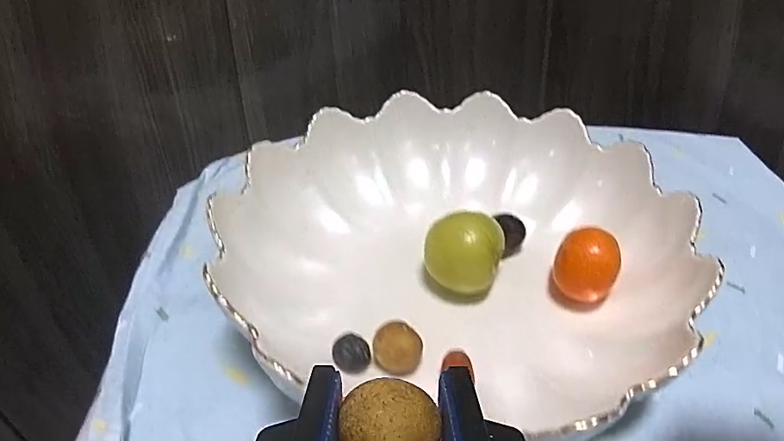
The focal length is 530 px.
Q: If the gripper always grabs whichever remaining object is closest to the camera, would it grab the green fruit located at (463, 253) earlier than the round tan fruit located at (390, 425)?
A: no
Q: If the items were listed from top to bottom as they appear in the image, would the green fruit located at (463, 253) come after the round tan fruit located at (390, 425)?
A: no
